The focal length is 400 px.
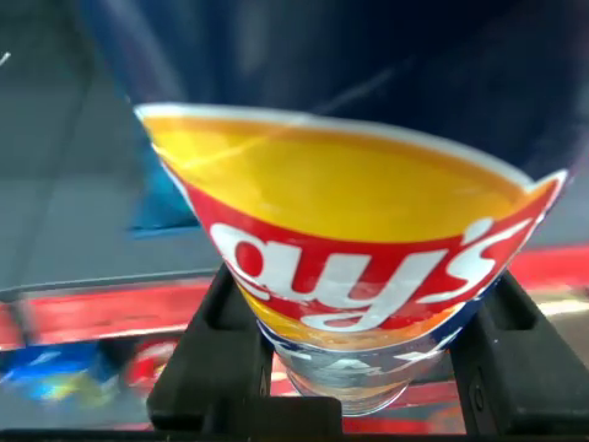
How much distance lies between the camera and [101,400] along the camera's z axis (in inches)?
24.78

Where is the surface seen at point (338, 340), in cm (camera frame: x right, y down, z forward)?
(0.8, 2.2, 7.2)

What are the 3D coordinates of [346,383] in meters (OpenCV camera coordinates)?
(0.012, 0.037, 0.091)

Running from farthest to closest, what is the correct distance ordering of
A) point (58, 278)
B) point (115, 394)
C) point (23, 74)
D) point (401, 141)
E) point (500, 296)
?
point (115, 394)
point (23, 74)
point (58, 278)
point (500, 296)
point (401, 141)

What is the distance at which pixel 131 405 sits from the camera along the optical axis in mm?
625

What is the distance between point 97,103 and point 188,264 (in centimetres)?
22.8

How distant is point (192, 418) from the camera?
0.070 m

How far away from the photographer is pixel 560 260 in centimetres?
34.2

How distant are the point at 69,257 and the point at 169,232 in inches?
2.94

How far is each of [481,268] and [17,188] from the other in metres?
0.404

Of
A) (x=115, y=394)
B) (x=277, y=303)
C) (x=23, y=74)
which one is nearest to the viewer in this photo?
(x=277, y=303)

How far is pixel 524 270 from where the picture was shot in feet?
1.121

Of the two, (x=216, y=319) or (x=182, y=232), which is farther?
(x=182, y=232)

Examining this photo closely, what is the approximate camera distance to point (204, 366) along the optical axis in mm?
78

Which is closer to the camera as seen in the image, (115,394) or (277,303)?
(277,303)

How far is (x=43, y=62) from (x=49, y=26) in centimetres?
4.2

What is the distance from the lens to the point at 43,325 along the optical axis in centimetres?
30.9

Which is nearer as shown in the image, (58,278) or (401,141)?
(401,141)

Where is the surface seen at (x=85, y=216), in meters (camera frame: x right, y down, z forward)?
(-0.170, -0.004, 0.342)

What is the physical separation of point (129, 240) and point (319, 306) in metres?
0.296

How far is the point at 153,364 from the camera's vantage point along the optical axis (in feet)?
1.750

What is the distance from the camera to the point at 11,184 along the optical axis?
0.364 m

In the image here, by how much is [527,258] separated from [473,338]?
298 millimetres
